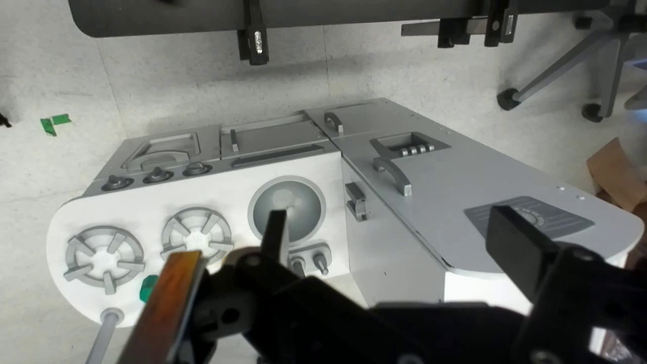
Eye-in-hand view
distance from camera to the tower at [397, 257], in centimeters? Looks like 56.0 centimeters.
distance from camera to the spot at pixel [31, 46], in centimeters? Looks like 93.0 centimeters.
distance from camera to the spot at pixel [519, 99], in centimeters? Looks like 128.8 centimeters.
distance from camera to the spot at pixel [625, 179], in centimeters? Looks like 154.9 centimeters.
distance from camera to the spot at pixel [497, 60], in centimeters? Looks like 128.6 centimeters.
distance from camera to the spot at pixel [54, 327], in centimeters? Looks like 125.0 centimeters.
